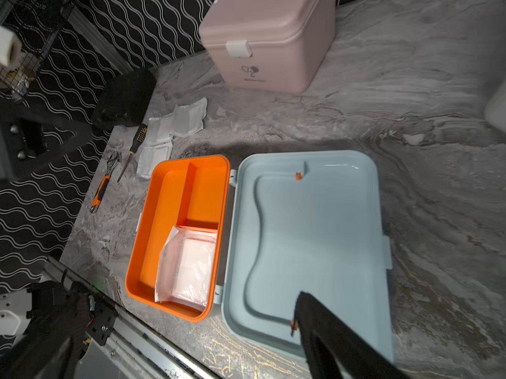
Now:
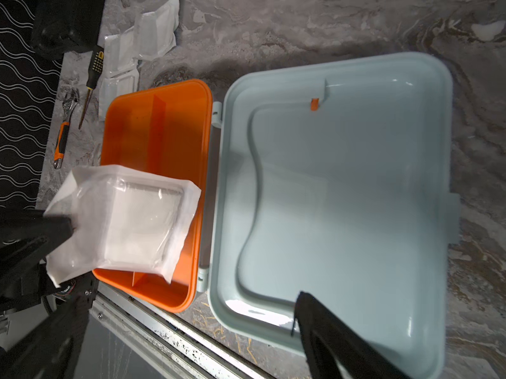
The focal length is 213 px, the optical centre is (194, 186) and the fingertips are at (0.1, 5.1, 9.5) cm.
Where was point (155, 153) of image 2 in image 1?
[186, 203]
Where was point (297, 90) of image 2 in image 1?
[287, 166]
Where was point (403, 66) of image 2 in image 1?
[350, 157]
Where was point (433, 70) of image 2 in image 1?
[367, 161]
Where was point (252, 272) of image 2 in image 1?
[256, 294]
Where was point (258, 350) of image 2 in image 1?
out of view
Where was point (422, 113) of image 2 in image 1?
[365, 187]
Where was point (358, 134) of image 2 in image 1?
[328, 197]
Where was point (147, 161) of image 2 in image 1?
[179, 209]
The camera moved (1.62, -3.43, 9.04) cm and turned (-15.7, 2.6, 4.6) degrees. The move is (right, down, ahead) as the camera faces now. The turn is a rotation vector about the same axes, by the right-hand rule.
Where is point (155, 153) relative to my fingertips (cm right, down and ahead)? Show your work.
Same point in image 1: (186, 203)
Lens distortion: small
Without the rotation = (186, 203) rotated by (15.7, -2.6, -4.6) degrees = (175, 145)
Shift in x = 175 − 155 = 20 px
Pixels from centre = 175 − 194 = -19 px
Depth = (focal length × move right − pixels from centre × move ahead) / shift = (213 × 1.62 − (-19) × 9.04) / 20 = (345.06 − (-171.76)) / 20 = 516.82 / 20 = 25.8 cm
Right of the camera ≈ -4.7 cm
Down from the camera ≈ -3.7 cm
From the fingertips = (right, down, depth) − fingertips = (-4.7, -3.7, 25.8) − (0.1, 5.1, 9.5) = (-4.8, -8.8, 16.3) cm
Between the fingers? no
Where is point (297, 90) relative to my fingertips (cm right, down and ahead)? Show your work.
Same point in image 1: (287, 166)
Lens distortion: small
Without the rotation = (287, 166) rotated by (15.7, -2.6, -4.6) degrees = (277, 97)
Shift in x = 277 − 297 = -20 px
Pixels from centre = 277 − 194 = 83 px
Depth = (focal length × move right − pixels from centre × move ahead) / shift = (213 × 1.62 − 83 × 9.04) / (-20) = (345.06 − 750.32) / (-20) = -405.26 / (-20) = 20.3 cm
Right of the camera ≈ 9.8 cm
Down from the camera ≈ -8.5 cm
From the fingertips = (right, down, depth) − fingertips = (9.8, -8.5, 20.3) − (0.1, 5.1, 9.5) = (9.7, -13.6, 10.8) cm
Between the fingers? no
